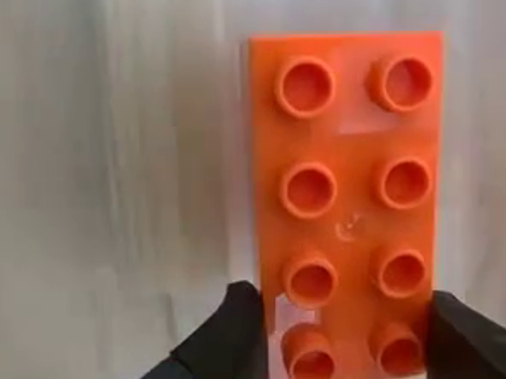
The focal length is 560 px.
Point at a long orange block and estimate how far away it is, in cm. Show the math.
Position in the image: (346, 87)
Endpoints: (256, 215), (435, 210)
Span in pixels = sqrt((435 - 256)^2 + (215 - 210)^2) = 179 px
Real span ≈ 3.1 cm
Depth = focal length * real span / span in pixels = 560 * 3.1 / 179 = 9.7 cm
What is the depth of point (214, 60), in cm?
12.8
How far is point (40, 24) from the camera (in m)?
0.121
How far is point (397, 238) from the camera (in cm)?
9.7
